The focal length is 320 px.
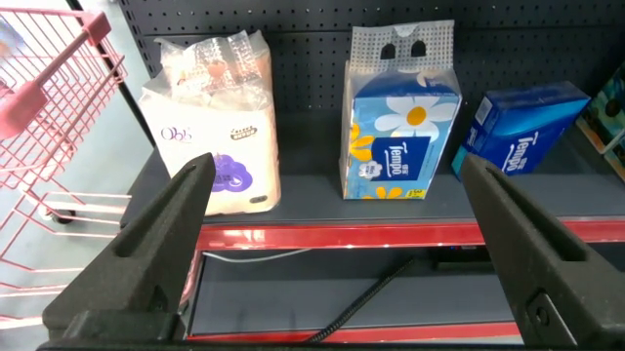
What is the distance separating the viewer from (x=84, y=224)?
0.985 metres

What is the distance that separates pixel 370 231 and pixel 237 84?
28.8 centimetres

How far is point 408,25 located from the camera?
1.259ft

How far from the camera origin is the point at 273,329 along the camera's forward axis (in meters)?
0.778

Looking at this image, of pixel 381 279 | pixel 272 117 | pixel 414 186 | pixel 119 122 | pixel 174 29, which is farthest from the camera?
pixel 119 122

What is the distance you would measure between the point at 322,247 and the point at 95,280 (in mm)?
455

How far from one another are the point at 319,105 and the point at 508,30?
367 millimetres

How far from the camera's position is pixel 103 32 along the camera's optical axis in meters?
0.535

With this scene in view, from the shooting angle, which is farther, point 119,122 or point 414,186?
point 119,122

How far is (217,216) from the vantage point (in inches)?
19.98

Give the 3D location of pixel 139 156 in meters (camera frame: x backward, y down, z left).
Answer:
(-1.248, -0.075, 0.662)

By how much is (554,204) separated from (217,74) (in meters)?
0.560

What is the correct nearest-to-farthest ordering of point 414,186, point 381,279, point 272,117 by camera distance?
point 272,117 < point 414,186 < point 381,279

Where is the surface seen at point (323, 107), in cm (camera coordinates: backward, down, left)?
(-68.6, -14.4, -2.8)

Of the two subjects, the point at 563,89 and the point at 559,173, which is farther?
the point at 559,173

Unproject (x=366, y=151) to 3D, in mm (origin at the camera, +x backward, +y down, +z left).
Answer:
(-446, -33, -77)

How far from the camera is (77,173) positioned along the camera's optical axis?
115.1 centimetres

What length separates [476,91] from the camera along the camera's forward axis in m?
0.660

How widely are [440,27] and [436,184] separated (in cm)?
25.8

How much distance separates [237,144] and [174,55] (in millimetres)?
144

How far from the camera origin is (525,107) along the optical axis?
0.453 meters

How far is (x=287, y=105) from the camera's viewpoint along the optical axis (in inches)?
26.78

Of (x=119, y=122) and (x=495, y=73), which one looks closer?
(x=495, y=73)
